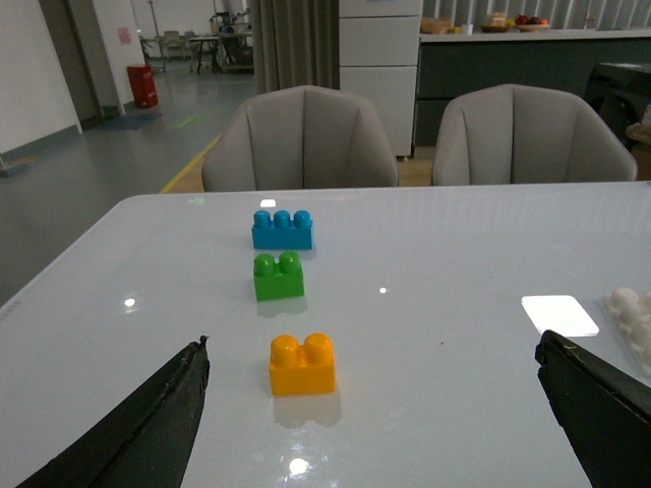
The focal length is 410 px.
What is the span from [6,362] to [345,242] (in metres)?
0.47

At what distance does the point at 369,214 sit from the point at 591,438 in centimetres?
70.3

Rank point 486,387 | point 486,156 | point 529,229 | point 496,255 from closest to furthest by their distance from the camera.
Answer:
point 486,387 < point 496,255 < point 529,229 < point 486,156

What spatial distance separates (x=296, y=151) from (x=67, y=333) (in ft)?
2.36

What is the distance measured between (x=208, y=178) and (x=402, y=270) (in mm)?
596

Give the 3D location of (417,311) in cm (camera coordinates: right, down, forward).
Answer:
(11.6, 7.8, 51.2)

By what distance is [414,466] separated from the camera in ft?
1.11

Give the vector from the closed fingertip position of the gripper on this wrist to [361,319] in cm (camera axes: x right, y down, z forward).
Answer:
(3.5, 6.5, 39.9)

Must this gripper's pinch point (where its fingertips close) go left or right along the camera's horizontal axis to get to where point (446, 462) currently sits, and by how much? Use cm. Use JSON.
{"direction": "right", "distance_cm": 9.2}

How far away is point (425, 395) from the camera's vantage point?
39.8 centimetres

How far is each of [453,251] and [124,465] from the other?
623 millimetres

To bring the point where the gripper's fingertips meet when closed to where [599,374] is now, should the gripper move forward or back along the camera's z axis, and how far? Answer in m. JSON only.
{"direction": "back", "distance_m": 0.021}

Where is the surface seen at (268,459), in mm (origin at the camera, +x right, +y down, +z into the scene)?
(-49, 179, 346)

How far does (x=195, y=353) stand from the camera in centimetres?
9.2

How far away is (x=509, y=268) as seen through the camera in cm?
59.0

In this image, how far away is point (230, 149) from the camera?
99.9 centimetres

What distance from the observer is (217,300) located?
21.43 inches

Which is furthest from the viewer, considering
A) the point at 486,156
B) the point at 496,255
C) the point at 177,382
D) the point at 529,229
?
the point at 486,156

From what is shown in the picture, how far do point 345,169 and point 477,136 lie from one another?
1.109 feet

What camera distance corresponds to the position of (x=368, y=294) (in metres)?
0.55

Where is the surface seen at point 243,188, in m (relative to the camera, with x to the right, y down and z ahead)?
(-0.209, -0.156, 1.032)

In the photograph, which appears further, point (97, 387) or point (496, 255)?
point (496, 255)

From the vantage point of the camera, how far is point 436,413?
1.250ft

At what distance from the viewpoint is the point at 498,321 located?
0.49 m

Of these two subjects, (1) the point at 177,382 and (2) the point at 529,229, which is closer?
(1) the point at 177,382

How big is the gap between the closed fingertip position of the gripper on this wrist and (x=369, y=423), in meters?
0.31

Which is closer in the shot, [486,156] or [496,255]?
[496,255]
